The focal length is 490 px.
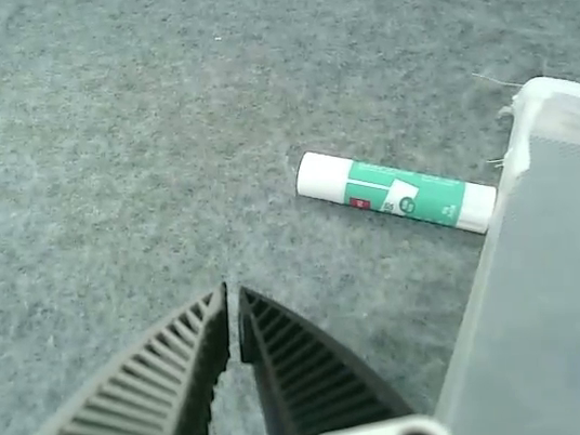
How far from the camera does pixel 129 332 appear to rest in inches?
7.14

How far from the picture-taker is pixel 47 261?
0.199m

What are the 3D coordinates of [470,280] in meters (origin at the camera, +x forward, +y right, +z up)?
(0.184, 0.067, -0.024)

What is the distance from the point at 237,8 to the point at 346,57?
0.072 meters

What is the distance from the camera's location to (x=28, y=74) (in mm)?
258

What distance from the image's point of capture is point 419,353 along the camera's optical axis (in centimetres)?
17.3

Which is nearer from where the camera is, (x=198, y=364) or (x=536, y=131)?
(x=198, y=364)

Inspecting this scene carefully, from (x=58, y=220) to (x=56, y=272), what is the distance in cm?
2.5

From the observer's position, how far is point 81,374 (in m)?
0.175

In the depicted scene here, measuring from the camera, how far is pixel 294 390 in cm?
9.1

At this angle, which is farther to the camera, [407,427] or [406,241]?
[406,241]

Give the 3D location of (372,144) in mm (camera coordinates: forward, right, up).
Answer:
(214, 36, 32)

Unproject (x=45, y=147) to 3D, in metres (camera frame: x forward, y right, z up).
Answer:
(0.229, -0.115, 0.033)

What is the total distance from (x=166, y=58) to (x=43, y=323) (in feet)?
0.469

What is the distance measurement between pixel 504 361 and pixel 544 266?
0.131ft

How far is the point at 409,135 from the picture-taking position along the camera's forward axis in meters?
0.215

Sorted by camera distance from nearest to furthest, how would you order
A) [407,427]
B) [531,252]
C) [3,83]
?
[407,427] < [531,252] < [3,83]

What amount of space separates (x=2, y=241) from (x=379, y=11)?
0.209 m

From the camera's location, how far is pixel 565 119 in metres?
0.208

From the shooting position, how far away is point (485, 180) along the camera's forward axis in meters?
0.202

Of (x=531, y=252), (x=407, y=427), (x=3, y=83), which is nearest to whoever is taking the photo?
(x=407, y=427)

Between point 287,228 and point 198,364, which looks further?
point 287,228

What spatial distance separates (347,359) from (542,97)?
0.557 feet
